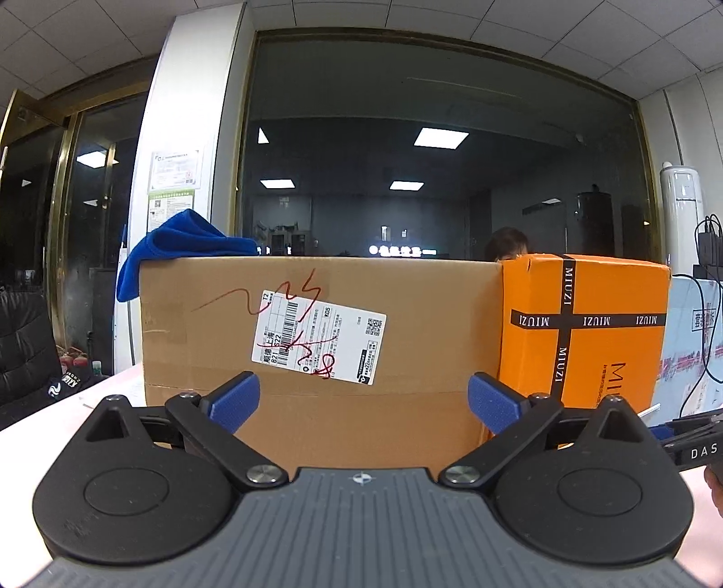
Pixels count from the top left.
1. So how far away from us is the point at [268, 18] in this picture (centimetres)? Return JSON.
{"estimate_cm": 161.3}
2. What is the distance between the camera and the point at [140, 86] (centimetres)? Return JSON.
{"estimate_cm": 171.4}
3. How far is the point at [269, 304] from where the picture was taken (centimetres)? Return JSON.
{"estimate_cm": 33.5}
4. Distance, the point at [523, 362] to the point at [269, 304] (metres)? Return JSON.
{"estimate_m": 0.258}
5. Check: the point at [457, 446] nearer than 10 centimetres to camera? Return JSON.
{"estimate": false}
